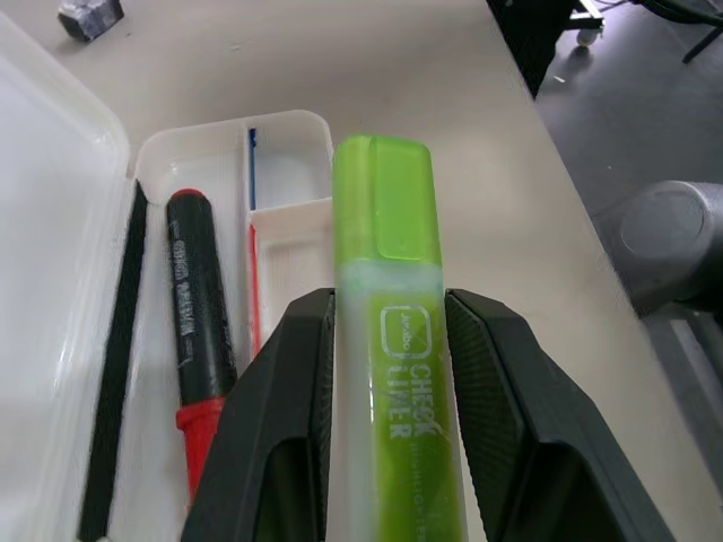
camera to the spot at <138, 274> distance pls About 6.9 inches.
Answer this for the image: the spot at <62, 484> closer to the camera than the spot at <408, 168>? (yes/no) No.
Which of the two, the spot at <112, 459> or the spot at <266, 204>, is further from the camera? My answer is the spot at <266, 204>.
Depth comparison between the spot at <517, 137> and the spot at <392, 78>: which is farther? I'd go with the spot at <392, 78>.
